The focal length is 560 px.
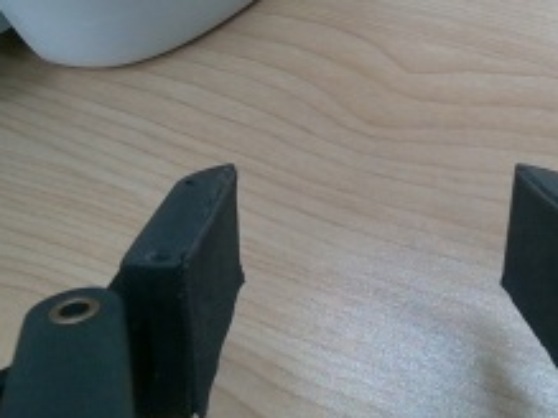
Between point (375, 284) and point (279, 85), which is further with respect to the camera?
point (279, 85)

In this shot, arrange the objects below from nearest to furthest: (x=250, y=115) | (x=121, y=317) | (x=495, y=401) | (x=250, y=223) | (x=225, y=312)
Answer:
(x=121, y=317) → (x=225, y=312) → (x=495, y=401) → (x=250, y=223) → (x=250, y=115)

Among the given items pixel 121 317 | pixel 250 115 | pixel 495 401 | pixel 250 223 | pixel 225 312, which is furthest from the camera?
pixel 250 115

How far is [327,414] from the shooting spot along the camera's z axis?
0.120 meters

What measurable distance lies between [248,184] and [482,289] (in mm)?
69

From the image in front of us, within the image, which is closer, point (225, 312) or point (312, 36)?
point (225, 312)

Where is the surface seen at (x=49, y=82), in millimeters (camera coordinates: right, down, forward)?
(-79, -44, 197)

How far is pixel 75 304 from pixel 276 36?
14.1cm

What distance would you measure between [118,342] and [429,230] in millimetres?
95

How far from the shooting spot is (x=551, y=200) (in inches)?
3.27

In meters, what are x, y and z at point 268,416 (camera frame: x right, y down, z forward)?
(-0.002, 0.045, 0.123)

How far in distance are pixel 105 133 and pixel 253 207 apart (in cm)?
5.9

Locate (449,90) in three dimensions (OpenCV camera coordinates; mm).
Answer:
(52, -36, 163)

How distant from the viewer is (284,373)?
0.416ft

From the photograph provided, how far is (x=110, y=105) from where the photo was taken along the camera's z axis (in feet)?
0.608

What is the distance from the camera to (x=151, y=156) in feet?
0.558

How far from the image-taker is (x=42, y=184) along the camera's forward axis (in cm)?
17.1

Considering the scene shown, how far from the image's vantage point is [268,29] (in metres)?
0.193

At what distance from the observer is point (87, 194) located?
16.6 cm

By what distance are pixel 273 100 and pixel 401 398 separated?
9.7 centimetres

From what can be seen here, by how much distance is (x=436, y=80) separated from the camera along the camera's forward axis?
0.166 metres

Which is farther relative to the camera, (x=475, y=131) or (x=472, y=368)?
(x=475, y=131)

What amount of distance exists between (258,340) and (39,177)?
8.9cm
